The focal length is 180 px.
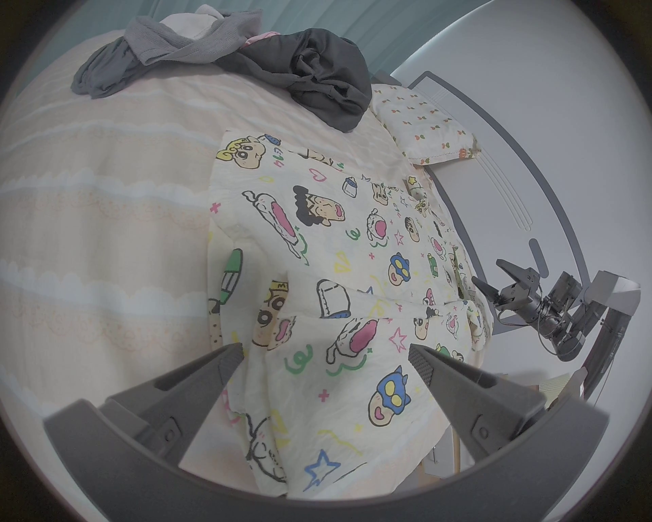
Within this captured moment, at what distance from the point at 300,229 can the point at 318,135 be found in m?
0.205

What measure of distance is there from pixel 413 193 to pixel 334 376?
0.410 metres

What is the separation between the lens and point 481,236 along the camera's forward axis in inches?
23.60

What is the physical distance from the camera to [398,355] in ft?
0.439

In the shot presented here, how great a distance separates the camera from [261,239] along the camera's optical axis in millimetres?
107

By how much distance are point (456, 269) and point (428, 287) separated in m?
0.187

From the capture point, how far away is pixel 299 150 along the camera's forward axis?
7.38 inches

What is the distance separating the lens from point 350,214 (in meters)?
0.200

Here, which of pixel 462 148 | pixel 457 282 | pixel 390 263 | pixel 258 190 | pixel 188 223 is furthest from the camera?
pixel 462 148

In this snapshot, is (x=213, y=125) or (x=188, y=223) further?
(x=213, y=125)

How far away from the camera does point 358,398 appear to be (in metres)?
0.100

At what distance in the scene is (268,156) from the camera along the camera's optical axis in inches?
6.31

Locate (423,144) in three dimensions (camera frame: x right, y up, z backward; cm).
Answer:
(39.6, 46.6, -56.9)

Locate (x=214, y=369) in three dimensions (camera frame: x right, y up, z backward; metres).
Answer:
(-0.050, -0.049, -0.063)

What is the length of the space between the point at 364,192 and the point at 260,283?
7.86 inches

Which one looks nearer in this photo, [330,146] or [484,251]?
[330,146]

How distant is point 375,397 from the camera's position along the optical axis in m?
0.107

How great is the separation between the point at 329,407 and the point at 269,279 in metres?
0.089

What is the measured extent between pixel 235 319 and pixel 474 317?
399 millimetres

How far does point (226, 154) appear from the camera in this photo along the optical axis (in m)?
0.134

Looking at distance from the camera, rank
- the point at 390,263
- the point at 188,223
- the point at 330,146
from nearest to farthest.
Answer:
1. the point at 188,223
2. the point at 390,263
3. the point at 330,146

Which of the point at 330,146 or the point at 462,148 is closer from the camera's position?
the point at 330,146

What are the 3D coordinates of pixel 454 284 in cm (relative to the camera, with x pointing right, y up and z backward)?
(27.8, -5.0, -32.4)
